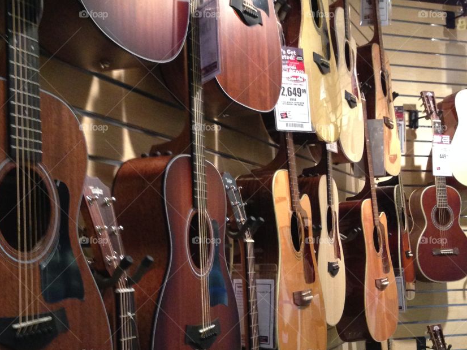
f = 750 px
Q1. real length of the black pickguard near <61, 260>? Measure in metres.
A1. 0.16 meters

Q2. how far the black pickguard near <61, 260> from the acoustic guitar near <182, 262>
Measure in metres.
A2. 0.30 meters

